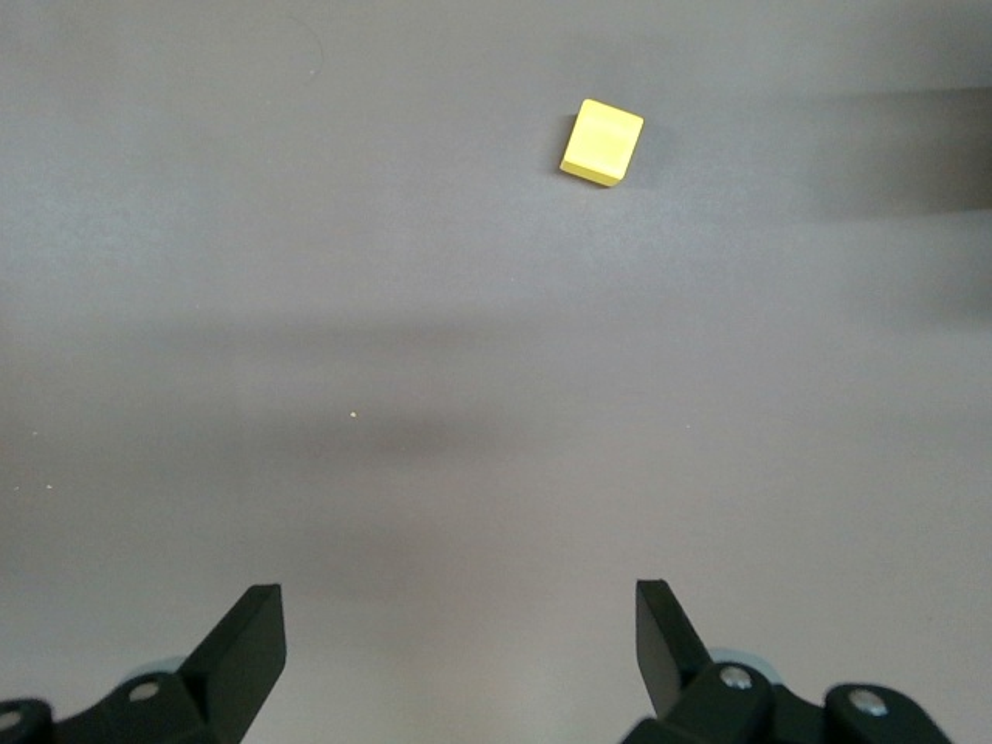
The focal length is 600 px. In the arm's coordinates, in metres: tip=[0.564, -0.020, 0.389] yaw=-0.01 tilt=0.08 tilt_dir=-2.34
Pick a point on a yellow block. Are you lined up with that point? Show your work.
Yellow block: at (605, 135)
Where the gripper would land: (505, 368)
Offset right in the picture ≈ 0.080 m
Offset up in the picture ≈ 0.188 m
Picture right, in the arm's axes = (cos(yaw), sin(yaw)) = (cos(-0.01), sin(-0.01)) = (1.000, -0.010)
Picture up, in the arm's axes = (-sin(yaw), cos(yaw)) = (0.010, 1.000)
Move = offset right * picture right + offset up * picture up = 0.080 * (1.000, -0.010) + 0.188 * (0.010, 1.000) = (0.082, 0.187) m
New position = tip + move = (0.564, -0.020) + (0.082, 0.187) = (0.646, 0.167) m
Distance to move = sqrt(0.082^2 + 0.187^2) = 0.204 m
Lined up (within 0.02 m)? 0.204 >= 0.02, so no
